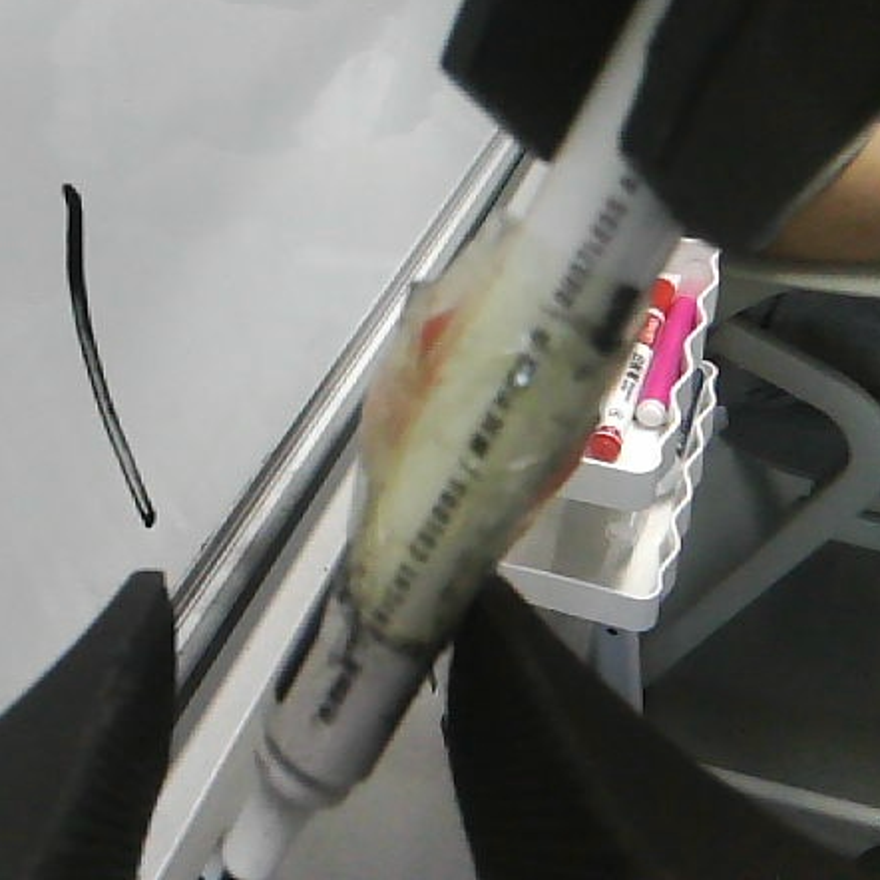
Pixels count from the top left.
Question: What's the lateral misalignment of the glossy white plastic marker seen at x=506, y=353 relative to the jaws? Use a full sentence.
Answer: To be in line with the glossy white plastic marker seen at x=506, y=353, the fingertips should slide 1.9 centimeters right.

